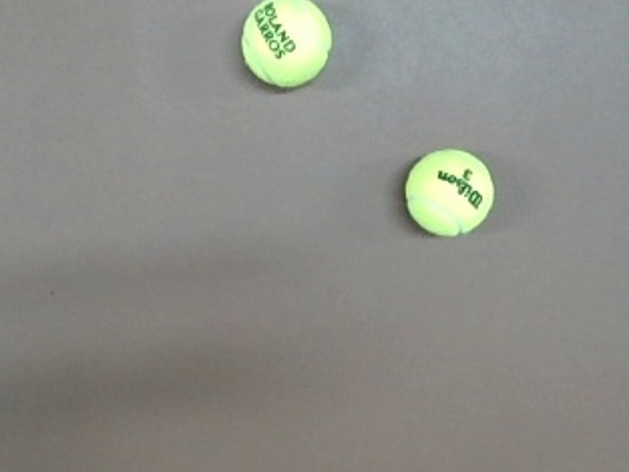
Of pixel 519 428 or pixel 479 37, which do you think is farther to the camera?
pixel 519 428

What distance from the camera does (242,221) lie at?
64.7 cm

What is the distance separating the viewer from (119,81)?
0.629 meters

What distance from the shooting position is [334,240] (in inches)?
25.63

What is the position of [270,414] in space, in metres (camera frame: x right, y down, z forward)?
(-0.038, 0.155, 0.672)

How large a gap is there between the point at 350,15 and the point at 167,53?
150mm

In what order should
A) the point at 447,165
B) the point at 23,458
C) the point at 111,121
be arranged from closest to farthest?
1. the point at 447,165
2. the point at 111,121
3. the point at 23,458

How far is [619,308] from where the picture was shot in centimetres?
66.2

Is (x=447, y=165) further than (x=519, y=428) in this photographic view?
No

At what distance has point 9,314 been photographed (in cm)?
65.6

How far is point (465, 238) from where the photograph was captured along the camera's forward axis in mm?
652

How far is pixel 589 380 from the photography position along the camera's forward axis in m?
0.671

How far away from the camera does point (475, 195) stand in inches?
23.18

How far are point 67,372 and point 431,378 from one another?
31.3 centimetres

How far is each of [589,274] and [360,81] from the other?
0.826ft

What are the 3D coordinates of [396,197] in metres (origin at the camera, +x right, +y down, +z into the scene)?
(0.068, -0.031, 0.647)

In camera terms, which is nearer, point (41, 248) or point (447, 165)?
point (447, 165)

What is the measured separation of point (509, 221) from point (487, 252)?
0.031 metres

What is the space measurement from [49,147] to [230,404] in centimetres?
26.4

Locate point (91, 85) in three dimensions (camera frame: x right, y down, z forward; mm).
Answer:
(-181, -122, 629)

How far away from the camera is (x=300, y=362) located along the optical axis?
2.184ft

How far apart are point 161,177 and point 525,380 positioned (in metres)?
0.354

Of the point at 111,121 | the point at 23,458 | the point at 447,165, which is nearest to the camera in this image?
the point at 447,165
